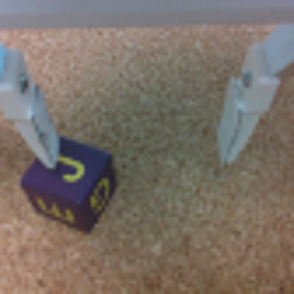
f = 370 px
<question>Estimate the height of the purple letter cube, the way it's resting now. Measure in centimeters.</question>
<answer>Approx. 3.5 cm.</answer>
